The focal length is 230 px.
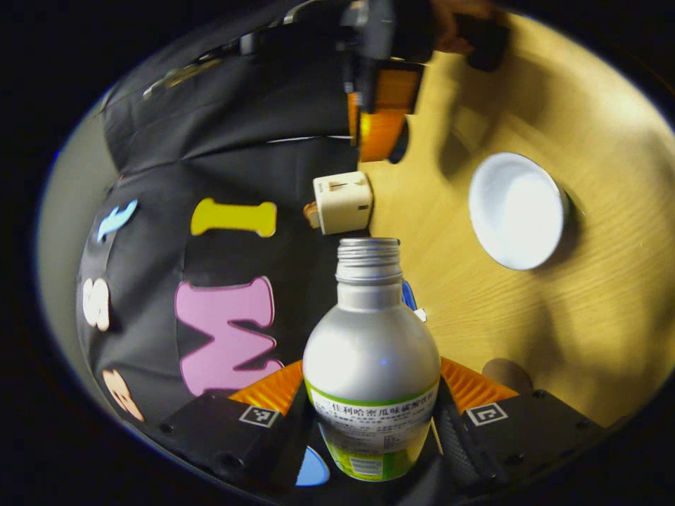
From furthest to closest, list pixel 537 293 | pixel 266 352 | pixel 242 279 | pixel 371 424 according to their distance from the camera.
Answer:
1. pixel 242 279
2. pixel 266 352
3. pixel 537 293
4. pixel 371 424

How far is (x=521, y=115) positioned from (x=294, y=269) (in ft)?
2.070

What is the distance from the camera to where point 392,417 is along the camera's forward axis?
0.206 ft

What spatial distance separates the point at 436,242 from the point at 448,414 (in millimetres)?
308

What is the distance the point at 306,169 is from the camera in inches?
34.49

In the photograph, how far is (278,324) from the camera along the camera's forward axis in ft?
1.748

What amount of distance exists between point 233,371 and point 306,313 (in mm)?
265

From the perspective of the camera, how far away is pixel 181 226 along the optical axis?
65.5 cm

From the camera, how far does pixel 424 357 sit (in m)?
0.075

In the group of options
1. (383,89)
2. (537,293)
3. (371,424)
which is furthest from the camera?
(537,293)

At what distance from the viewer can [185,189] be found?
0.758m

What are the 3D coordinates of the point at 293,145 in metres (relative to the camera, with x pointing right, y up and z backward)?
(-0.213, 0.539, -0.891)

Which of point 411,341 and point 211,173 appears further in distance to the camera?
point 211,173

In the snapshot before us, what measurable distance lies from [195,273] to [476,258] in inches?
26.89

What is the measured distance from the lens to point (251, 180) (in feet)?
2.817

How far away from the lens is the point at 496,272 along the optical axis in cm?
18.8

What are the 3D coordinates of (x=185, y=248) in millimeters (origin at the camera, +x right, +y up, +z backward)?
(-500, 19, -612)

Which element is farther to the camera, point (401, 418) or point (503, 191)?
point (503, 191)

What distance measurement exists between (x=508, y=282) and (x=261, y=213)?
75.6cm

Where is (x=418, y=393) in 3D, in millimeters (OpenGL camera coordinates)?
(29, -62, -67)

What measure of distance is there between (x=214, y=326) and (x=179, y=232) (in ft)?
1.303

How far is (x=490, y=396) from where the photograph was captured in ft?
0.199

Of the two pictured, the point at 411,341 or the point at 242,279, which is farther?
the point at 242,279
